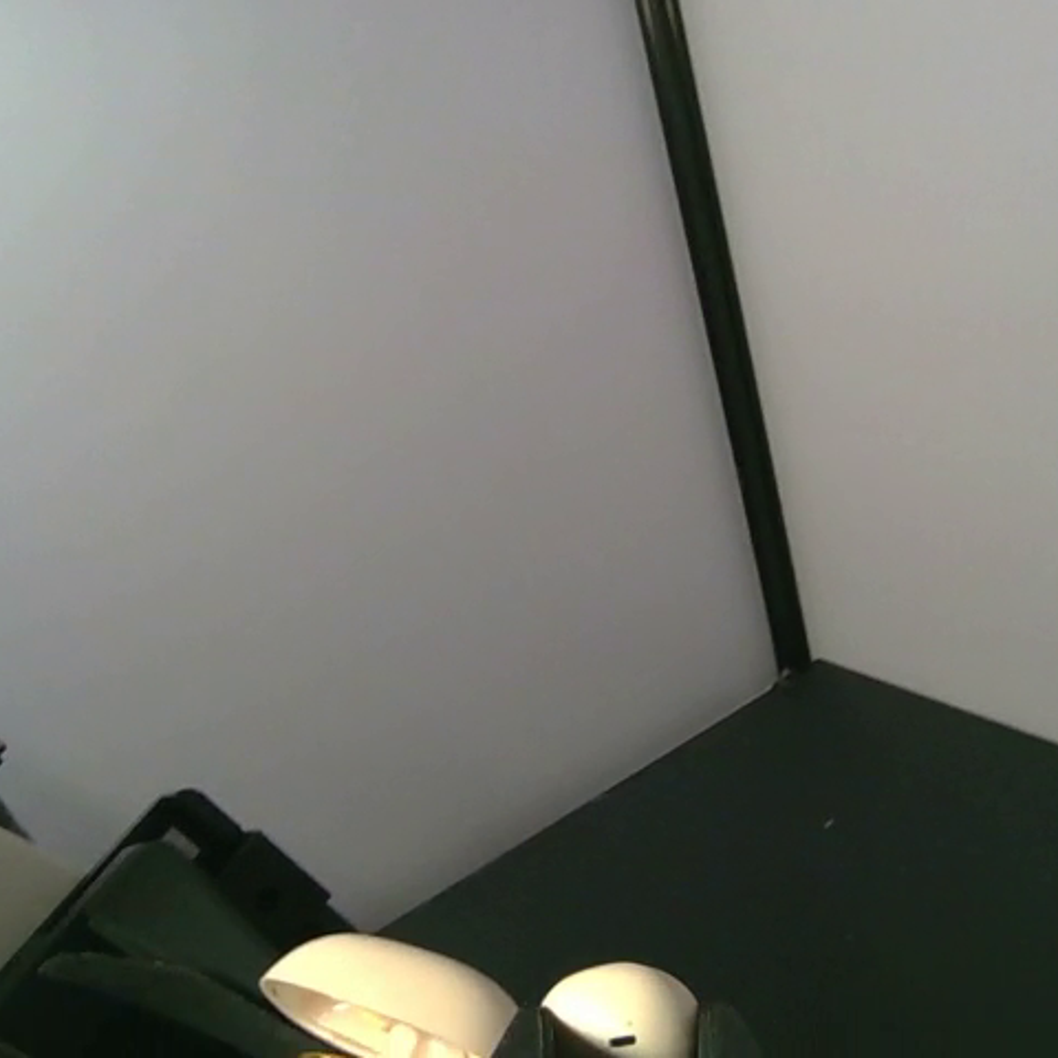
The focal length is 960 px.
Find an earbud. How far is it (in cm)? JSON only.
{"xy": [624, 1003], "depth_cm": 10.3}
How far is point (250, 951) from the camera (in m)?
0.185
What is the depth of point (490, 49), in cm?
77.1
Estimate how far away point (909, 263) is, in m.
0.733
